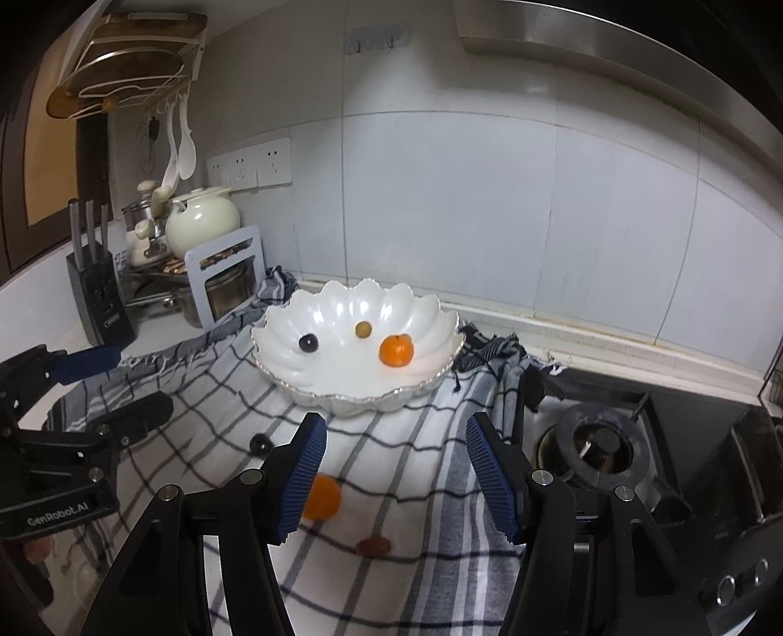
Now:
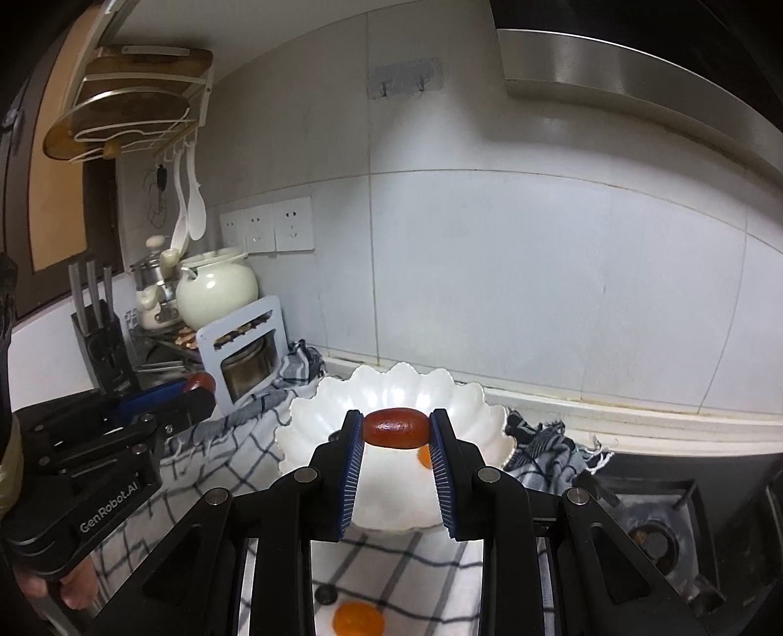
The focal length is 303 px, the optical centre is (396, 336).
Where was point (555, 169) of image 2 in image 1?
[504, 111]
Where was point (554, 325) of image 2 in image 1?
[504, 244]
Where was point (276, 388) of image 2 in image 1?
[254, 308]
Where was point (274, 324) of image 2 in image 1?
[253, 251]
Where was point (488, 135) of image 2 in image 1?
[446, 83]
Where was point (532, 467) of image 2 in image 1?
[485, 368]
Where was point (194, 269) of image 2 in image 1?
[184, 202]
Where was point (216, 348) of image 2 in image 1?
[201, 269]
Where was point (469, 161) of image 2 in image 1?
[428, 104]
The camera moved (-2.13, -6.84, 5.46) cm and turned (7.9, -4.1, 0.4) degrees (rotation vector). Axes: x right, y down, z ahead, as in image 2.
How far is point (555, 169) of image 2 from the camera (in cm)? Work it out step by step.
Match in image 1: (504, 111)
Lens distortion: too large to triangulate
Depth by eye ~ 29.3 cm
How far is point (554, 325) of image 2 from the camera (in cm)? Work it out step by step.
Match in image 1: (504, 244)
Lens distortion: too large to triangulate
Depth by eye ~ 37.6 cm
